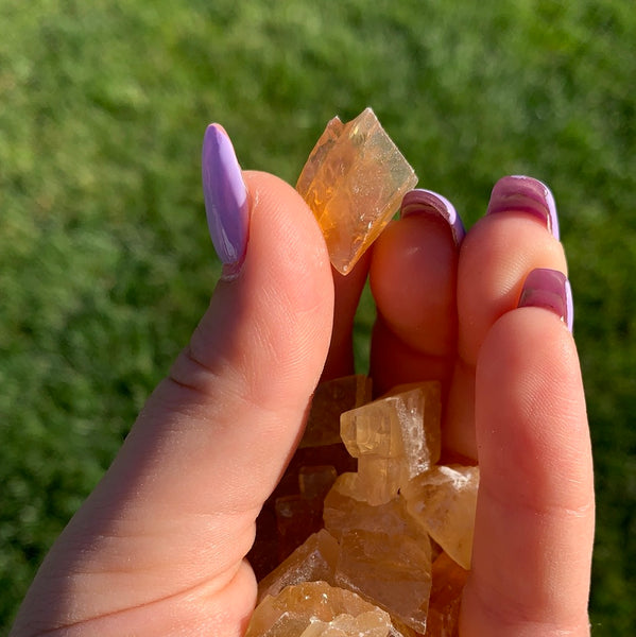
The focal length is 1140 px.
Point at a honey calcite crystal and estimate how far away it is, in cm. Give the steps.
Position in the image: (354, 185)
Endpoints: (343, 272), (366, 108)
Size in the image = sqrt((366 - 343)^2 + (272 - 108)^2) = 166 px
Actual size: about 2.6 cm
Distance = focal length * actual size / size in the image = 1140 * 2.6 / 166 = 17.9 cm
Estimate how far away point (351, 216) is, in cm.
17.7
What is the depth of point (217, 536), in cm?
16.7
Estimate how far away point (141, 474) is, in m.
0.163
